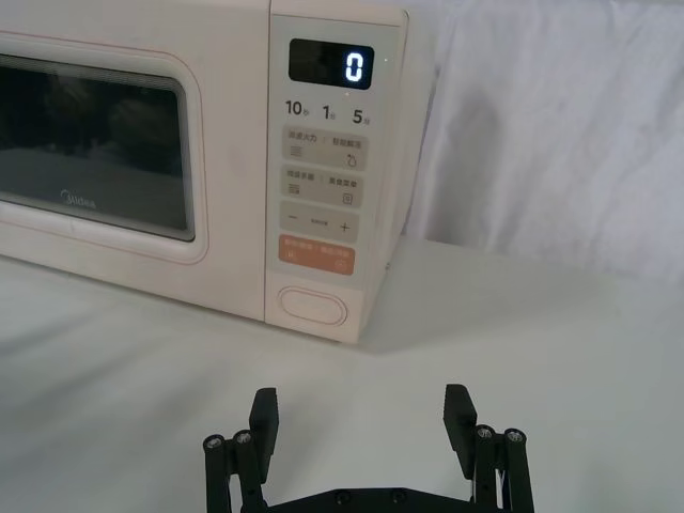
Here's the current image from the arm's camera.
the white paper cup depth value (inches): not in view
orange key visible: yes
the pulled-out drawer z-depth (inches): pulled-out drawer not visible
